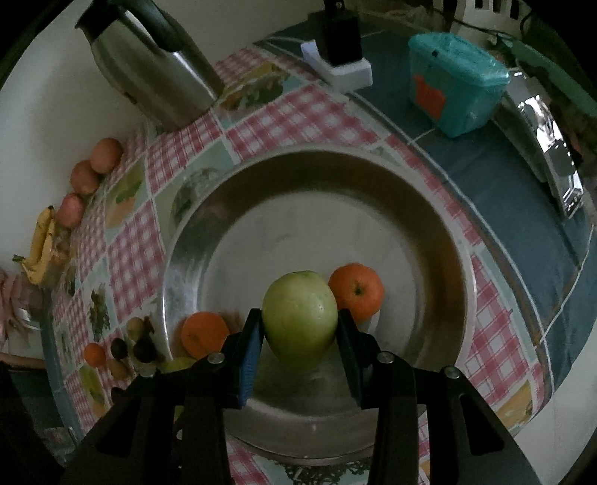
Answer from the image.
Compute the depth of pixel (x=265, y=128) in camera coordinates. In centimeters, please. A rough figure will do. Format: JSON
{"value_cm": 22}
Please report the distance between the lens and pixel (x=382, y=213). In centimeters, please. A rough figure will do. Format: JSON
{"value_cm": 16}
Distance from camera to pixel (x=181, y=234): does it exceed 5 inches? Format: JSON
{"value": true}
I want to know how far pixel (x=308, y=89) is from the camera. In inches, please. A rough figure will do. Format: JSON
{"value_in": 9}
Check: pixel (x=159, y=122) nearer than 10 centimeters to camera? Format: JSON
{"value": false}
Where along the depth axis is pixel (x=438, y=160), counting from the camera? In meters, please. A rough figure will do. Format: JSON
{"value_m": 0.17}
